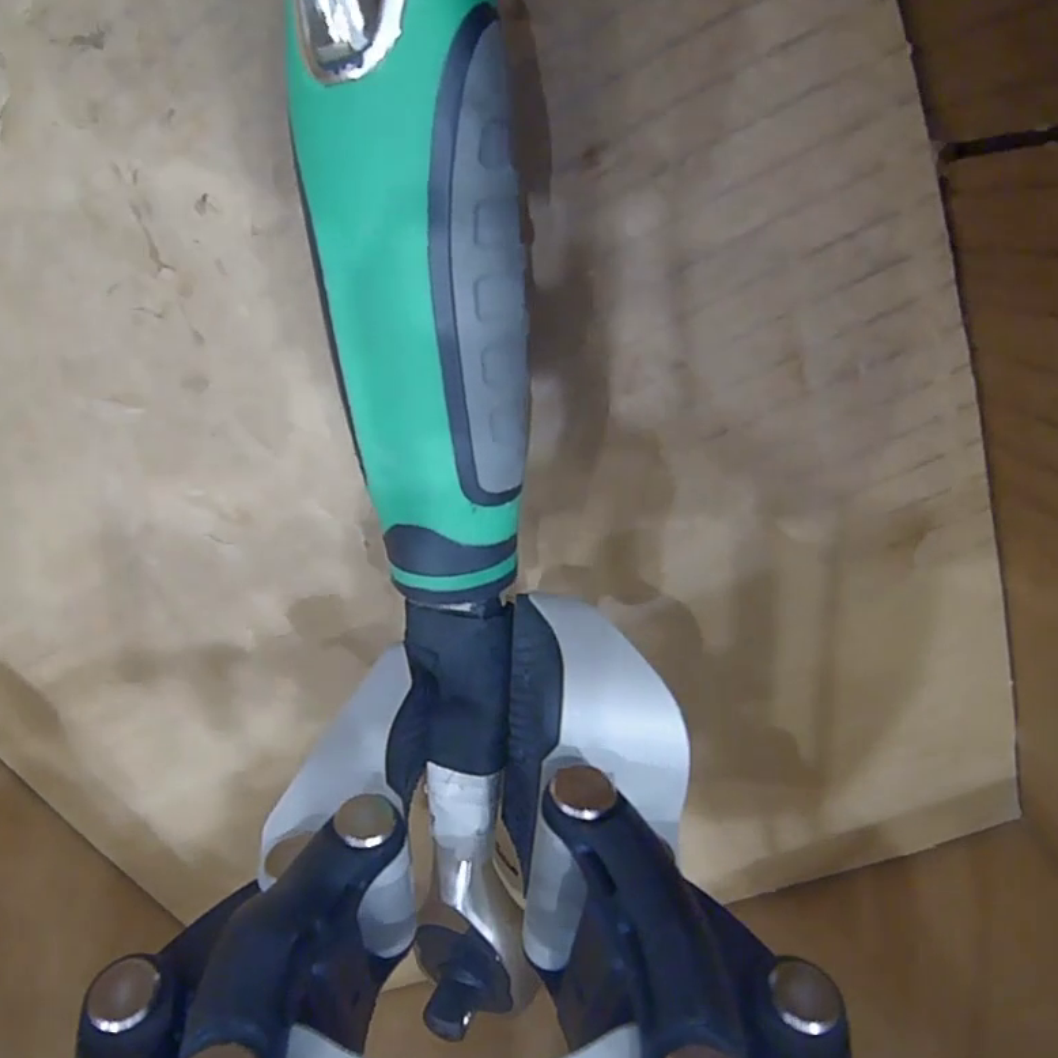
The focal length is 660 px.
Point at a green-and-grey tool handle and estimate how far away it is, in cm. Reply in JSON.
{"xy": [396, 55], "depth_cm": 5.7}
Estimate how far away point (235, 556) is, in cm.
13.1
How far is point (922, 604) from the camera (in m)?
0.126
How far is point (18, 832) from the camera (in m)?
0.163
